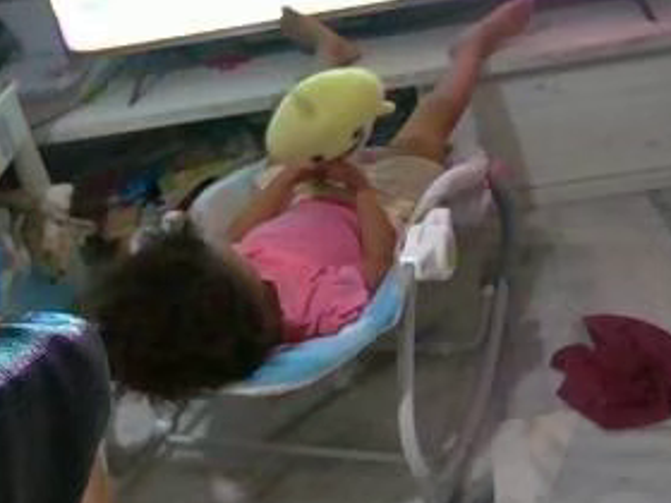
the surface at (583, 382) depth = 128.9 centimeters
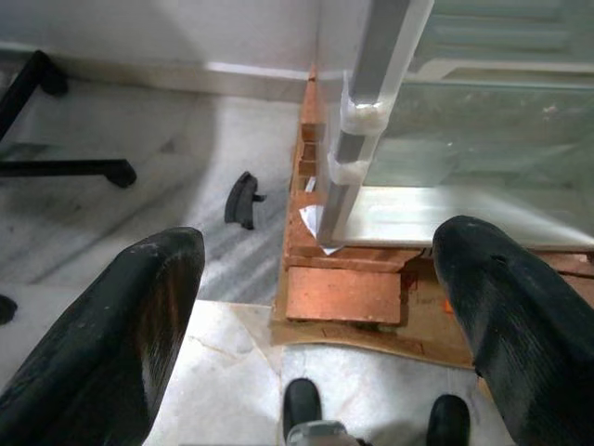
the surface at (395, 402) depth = 66.3 centimeters
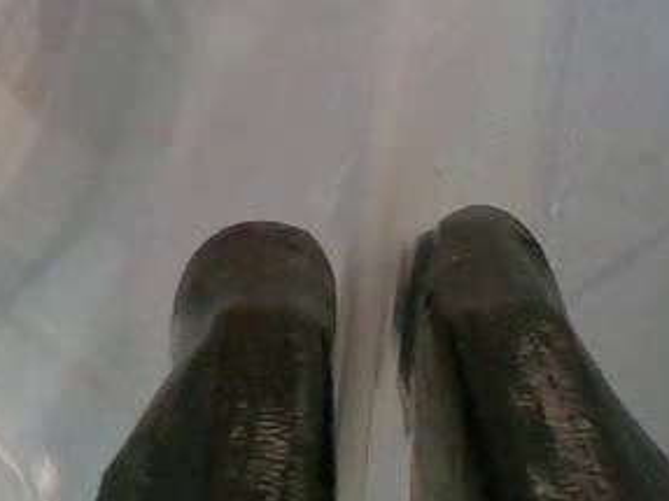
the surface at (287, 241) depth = 9.3 centimeters
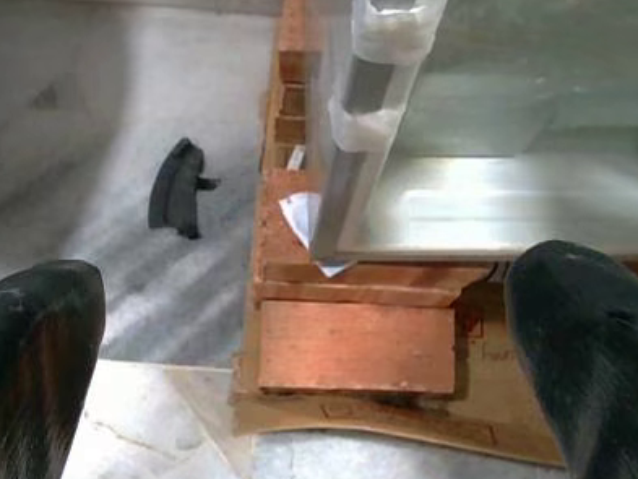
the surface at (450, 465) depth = 70.3 centimeters
